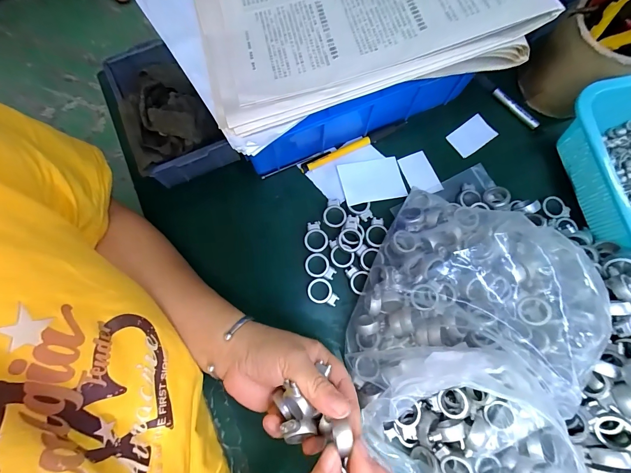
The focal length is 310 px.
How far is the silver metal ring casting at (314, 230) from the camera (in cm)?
33.3
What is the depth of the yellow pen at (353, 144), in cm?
36.4
